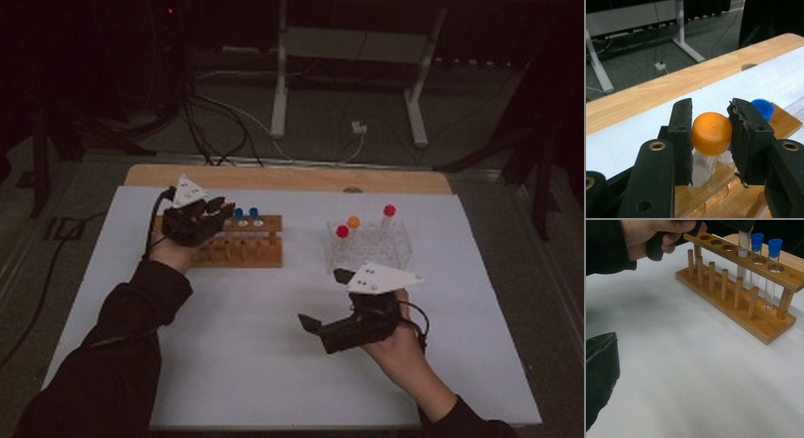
How much distance separates the camera from the white table sheet near (613, 140) (cm)?
26.5

What's the spatial distance between the white table sheet near (613, 140) and the blue-capped tube near (765, 108) (cm)?
20.9

What's the camera depth reading for the blue-capped tube near (765, 108) (cm)?
13.4

What's the distance from my viewpoint to the long wooden test tube rack near (714, 182) (cm)?
13.3

Relative to pixel (635, 138), how far back does pixel (748, 22) sit (cm)?
113.3

Tell me the distance between the camera and pixel (779, 62). (in cm)
41.9

Judge whether pixel (714, 19) lies more than 300 cm away from the camera.
No.

